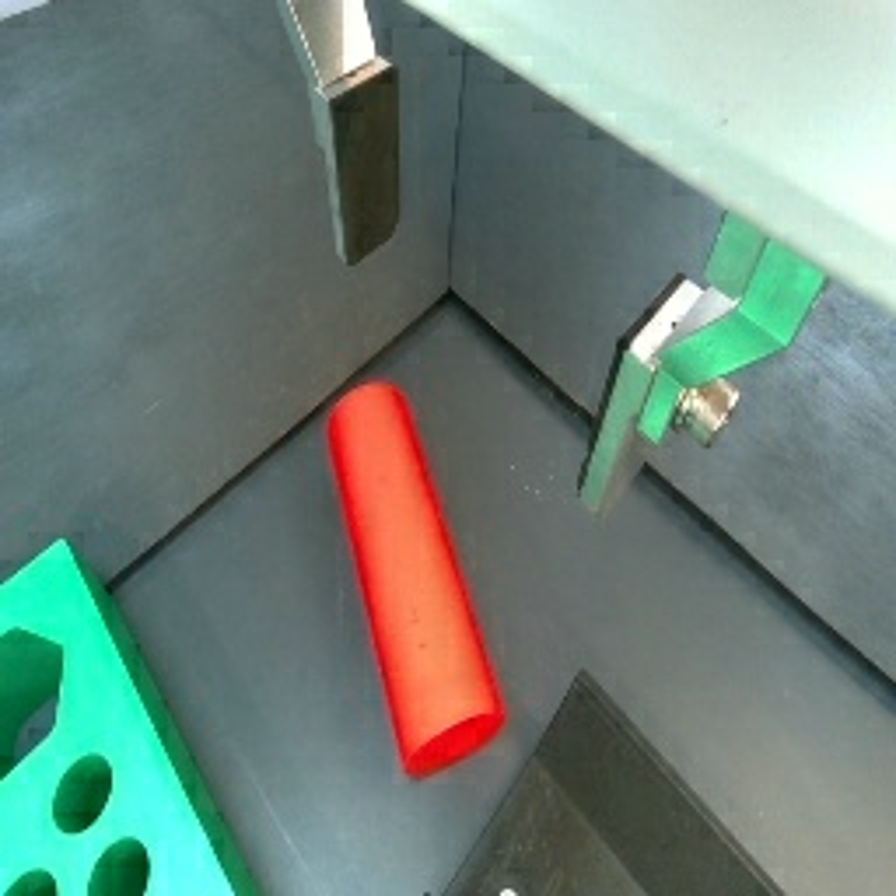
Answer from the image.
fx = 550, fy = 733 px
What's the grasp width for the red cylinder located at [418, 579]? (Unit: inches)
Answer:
Approx. 1.9 inches.
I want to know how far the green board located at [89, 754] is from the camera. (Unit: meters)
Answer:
Approx. 0.220 meters.
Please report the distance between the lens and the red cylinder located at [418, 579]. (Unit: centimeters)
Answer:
Approx. 25.9 centimeters.
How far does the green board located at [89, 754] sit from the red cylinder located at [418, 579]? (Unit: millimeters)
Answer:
Approx. 146 millimeters.
